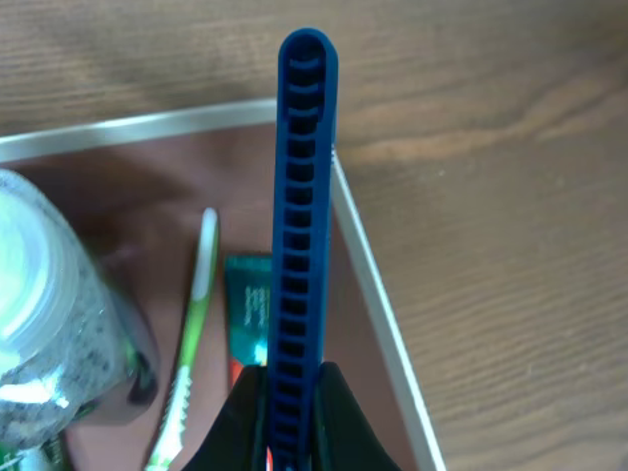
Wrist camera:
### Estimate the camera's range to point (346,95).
Around 10.9 inches

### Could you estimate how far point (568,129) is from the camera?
Around 12.0 inches

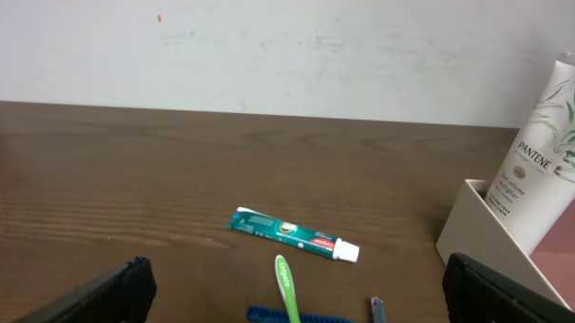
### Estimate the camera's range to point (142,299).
Around 3.5 inches

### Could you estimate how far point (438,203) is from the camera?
Around 15.9 inches

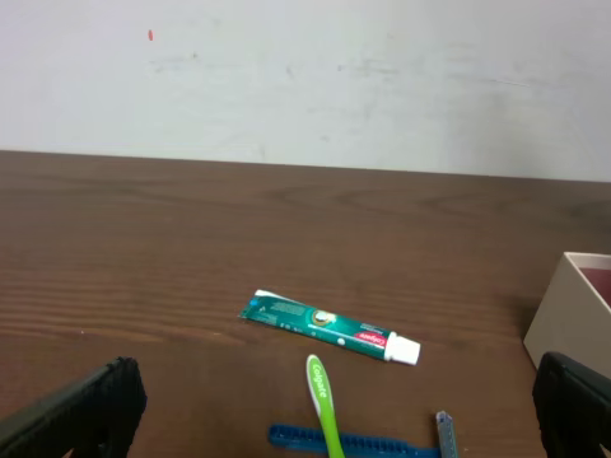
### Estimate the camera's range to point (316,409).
Around 10.4 inches

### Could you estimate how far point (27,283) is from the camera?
Around 14.5 inches

